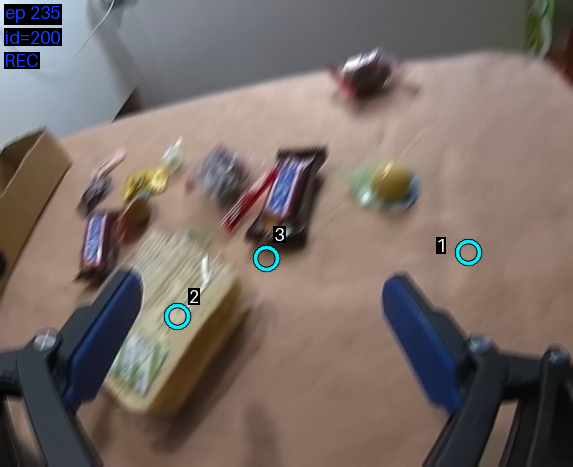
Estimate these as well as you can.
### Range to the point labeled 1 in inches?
approximately 6.8 inches

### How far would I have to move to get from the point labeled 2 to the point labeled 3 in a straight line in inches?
approximately 2.9 inches

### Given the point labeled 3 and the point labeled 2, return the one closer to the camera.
the point labeled 2

